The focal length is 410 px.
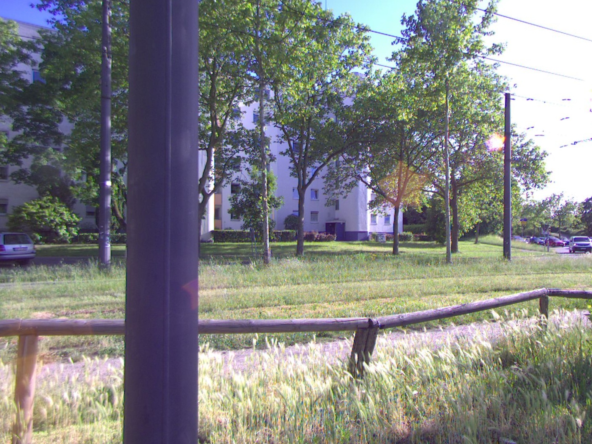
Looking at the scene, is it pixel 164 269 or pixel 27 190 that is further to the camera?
pixel 27 190

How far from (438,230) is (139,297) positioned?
43.4m

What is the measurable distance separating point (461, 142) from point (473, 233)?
27.0 meters

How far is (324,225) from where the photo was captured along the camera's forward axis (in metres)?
53.8

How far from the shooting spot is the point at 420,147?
35.3 meters

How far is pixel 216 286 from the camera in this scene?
33.5 feet

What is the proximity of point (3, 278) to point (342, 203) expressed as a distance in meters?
43.4

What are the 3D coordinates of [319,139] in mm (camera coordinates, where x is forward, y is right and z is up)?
(25634, 1470, 4852)

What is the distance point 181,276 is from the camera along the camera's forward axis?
11.3 m

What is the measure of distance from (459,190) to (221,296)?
118 ft

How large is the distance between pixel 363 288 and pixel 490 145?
23.4m

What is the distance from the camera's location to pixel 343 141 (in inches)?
1176

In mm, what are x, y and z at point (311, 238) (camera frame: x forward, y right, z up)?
(42327, 1654, -1650)

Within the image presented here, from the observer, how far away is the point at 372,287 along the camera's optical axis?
960cm

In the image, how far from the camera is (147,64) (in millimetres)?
1867

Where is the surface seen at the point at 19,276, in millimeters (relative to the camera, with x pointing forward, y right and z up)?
(11945, -7557, -1439)

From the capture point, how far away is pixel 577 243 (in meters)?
45.6

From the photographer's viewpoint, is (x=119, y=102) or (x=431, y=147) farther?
(x=431, y=147)

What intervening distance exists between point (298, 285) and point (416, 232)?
48.3 meters

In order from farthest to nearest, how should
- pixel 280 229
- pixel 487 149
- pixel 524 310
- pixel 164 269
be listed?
pixel 280 229
pixel 487 149
pixel 164 269
pixel 524 310

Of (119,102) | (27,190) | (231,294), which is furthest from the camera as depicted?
(27,190)

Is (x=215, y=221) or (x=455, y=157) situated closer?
(x=455, y=157)

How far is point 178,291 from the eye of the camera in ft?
31.1
